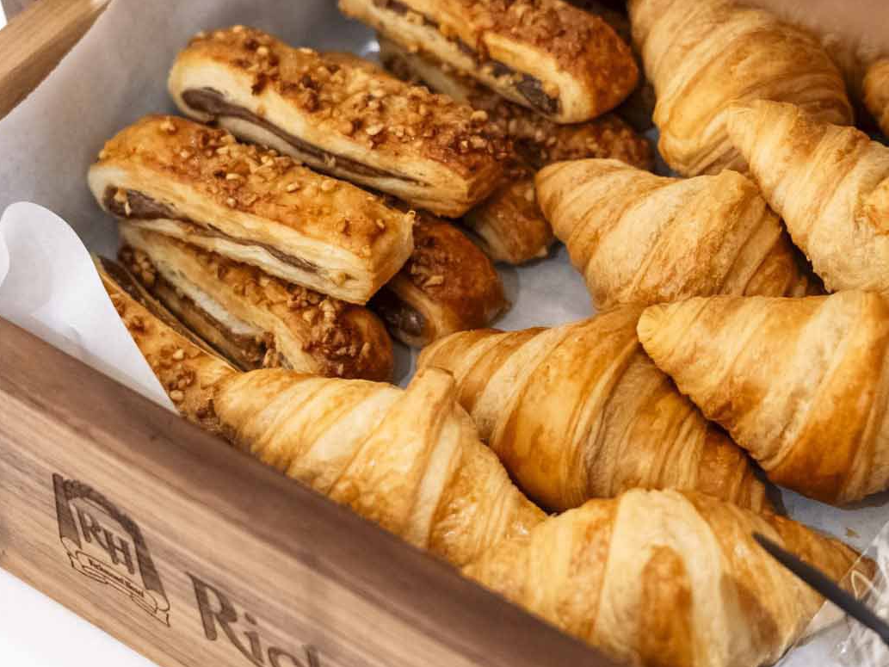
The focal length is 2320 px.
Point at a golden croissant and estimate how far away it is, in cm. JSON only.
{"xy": [669, 582], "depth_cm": 67.1}
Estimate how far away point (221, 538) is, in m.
0.678
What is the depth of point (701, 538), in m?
0.685
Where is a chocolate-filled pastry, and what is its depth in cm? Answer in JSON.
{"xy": [336, 119], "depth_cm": 82.3}
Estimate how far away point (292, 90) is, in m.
0.827
